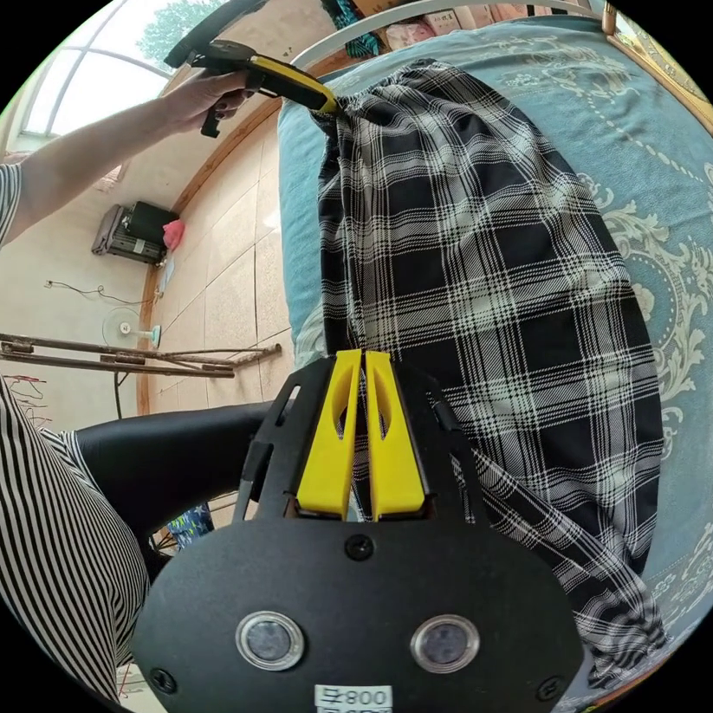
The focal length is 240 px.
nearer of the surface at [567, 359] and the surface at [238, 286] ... the surface at [567, 359]
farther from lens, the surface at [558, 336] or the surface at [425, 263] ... the surface at [425, 263]
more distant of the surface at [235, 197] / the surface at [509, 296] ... the surface at [235, 197]
